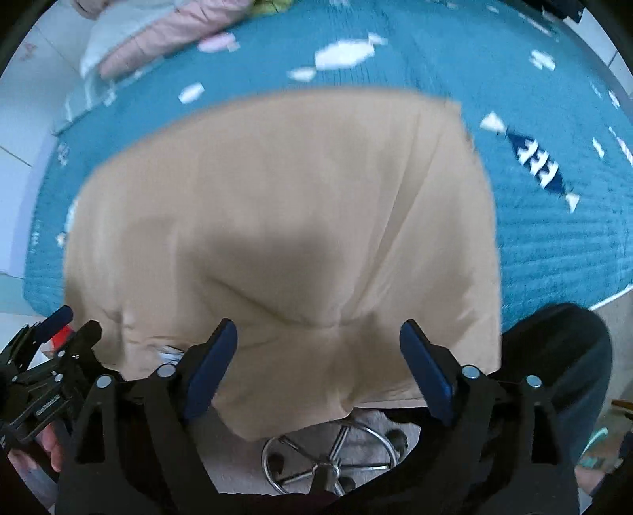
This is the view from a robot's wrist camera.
**Does the point at <493, 142> sit beyond the 0.09 m mark from the camera?**
yep

**How much deeper does the point at <516, 199> sit in the image than the point at <178, 369>?**
0.096 m more distance.

**How far back from the lens is the point at <510, 308>?**
I'd estimate 0.174 m.

